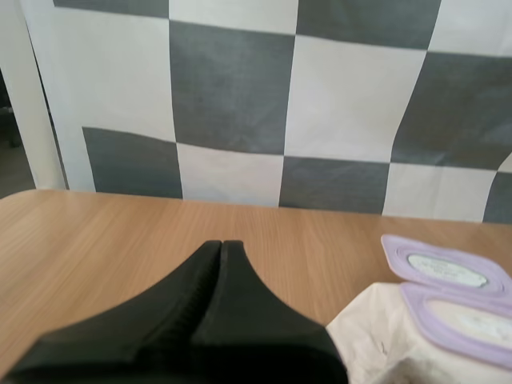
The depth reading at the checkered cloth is 40 centimetres.
